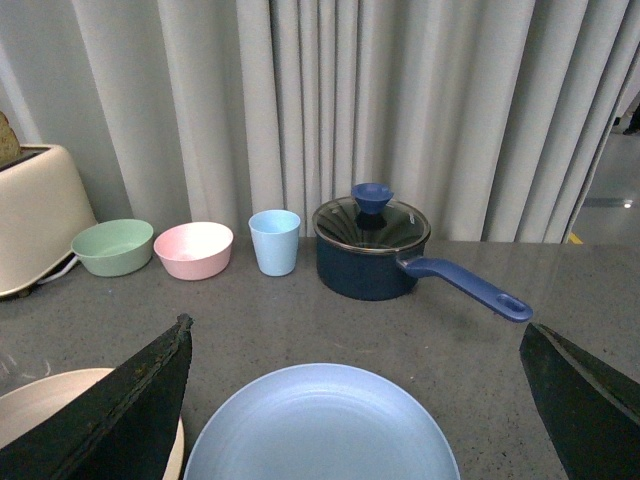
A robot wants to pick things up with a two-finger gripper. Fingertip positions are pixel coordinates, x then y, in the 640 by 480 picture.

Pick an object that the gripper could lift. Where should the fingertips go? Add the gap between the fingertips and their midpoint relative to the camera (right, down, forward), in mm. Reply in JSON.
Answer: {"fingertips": [[246, 247], [305, 246]], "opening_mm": 87, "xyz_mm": [-66, 3, 594]}

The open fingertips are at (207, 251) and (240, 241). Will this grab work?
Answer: Yes

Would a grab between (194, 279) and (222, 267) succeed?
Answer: No

